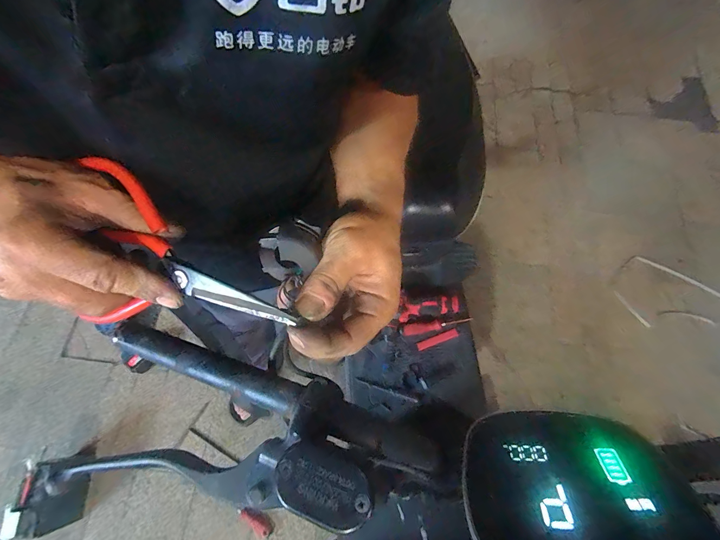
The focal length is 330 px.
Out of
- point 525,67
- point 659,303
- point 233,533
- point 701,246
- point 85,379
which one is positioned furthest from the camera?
point 525,67

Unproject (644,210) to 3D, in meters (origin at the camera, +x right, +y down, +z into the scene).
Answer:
(1.294, -0.273, 1.516)

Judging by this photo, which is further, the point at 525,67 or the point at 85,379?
the point at 525,67

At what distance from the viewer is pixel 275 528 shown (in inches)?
37.85

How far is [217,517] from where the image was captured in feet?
3.21

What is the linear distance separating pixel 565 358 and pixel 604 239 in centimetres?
52.6

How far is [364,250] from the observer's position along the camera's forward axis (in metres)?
0.22

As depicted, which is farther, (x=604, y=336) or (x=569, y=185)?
(x=569, y=185)

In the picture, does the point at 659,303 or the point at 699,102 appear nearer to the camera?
the point at 659,303

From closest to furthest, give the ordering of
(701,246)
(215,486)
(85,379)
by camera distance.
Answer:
(215,486) → (85,379) → (701,246)

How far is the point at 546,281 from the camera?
51.29 inches

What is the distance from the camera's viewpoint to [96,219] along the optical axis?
211mm

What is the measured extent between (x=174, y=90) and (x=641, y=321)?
159.0 centimetres

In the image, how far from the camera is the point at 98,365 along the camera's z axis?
1.15 m

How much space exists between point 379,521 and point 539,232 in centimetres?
134.7

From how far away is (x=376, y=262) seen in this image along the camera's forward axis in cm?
22.6

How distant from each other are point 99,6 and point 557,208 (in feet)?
5.33

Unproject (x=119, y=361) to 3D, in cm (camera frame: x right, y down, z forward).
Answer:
(-81.6, 30.9, 112.8)

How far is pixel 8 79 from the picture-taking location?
158 millimetres

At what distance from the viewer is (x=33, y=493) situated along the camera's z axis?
2.787 ft

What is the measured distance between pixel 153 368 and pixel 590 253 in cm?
168.5

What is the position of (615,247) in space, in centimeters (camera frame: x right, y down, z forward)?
(101.5, -9.0, 132.6)

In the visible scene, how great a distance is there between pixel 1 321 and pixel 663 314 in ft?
8.06
